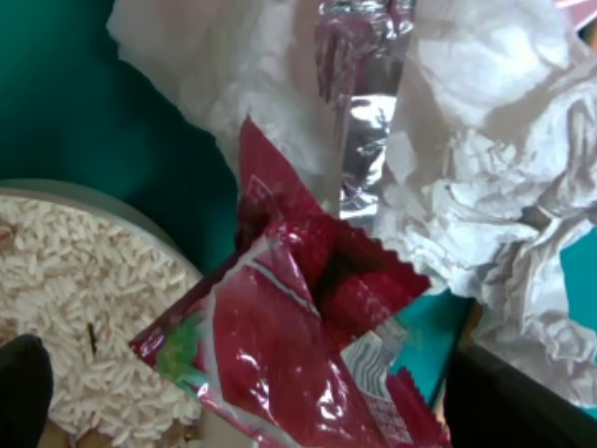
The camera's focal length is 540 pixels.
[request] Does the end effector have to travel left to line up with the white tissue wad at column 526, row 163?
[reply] No
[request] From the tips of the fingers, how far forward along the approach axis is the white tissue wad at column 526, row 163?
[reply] 3 cm
